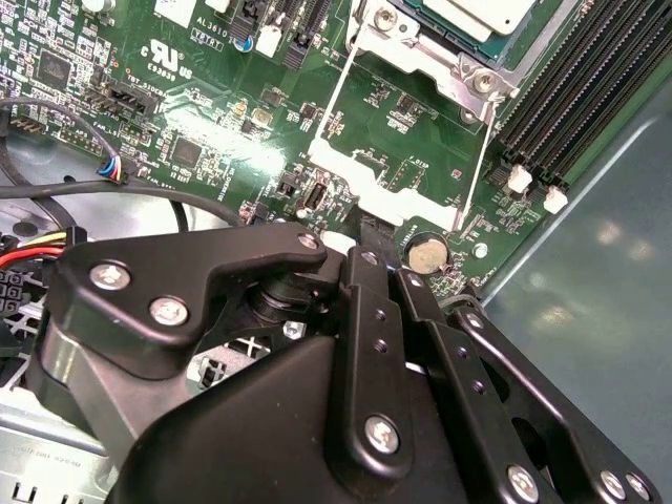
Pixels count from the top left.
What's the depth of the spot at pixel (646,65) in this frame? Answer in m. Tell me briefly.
Estimated at 0.165 m.
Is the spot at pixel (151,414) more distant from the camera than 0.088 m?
No
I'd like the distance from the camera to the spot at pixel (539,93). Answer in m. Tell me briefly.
I'd estimate 0.169 m.
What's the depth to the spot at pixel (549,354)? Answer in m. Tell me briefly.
Depth: 0.170 m.
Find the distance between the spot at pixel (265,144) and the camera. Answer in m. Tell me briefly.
Around 0.182 m.
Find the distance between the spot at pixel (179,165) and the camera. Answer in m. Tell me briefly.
Depth: 0.186 m.
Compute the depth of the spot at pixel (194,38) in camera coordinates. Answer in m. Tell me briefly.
Somewhere near 0.160 m.
